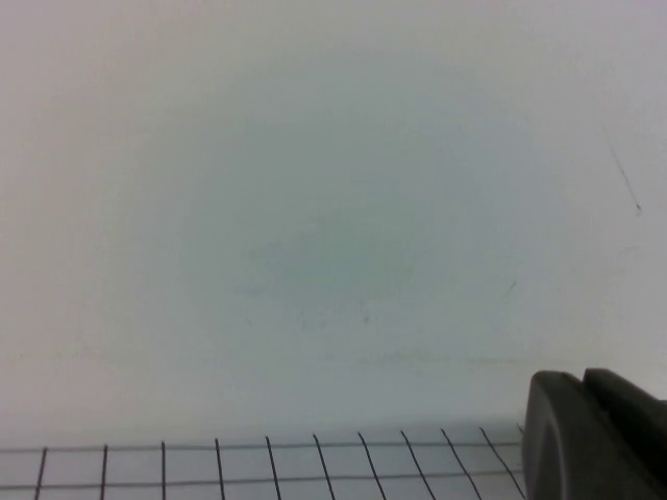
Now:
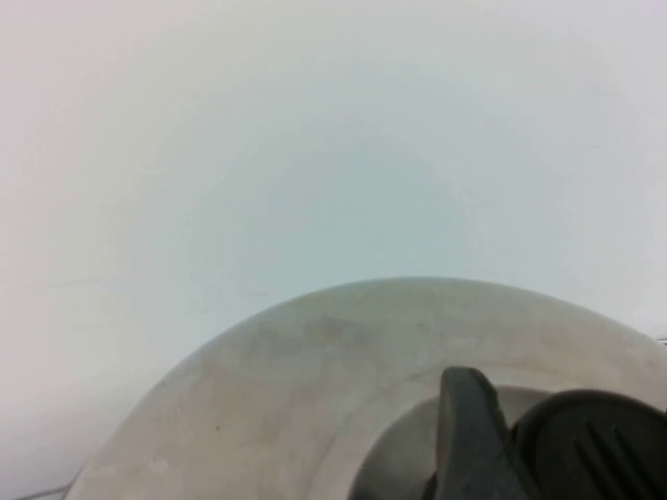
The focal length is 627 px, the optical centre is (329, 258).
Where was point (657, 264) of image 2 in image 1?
out of view
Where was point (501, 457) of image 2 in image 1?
on the gripper
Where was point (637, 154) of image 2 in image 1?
out of view
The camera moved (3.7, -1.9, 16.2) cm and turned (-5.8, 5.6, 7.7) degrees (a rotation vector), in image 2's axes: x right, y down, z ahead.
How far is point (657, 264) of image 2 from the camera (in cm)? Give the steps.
In image 1: out of view, so can't triangulate
Depth by eye ≈ 59.6 cm
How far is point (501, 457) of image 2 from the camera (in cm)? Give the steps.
In image 1: it moves with the camera, so can't triangulate
Depth by eye ≈ 8.1 cm
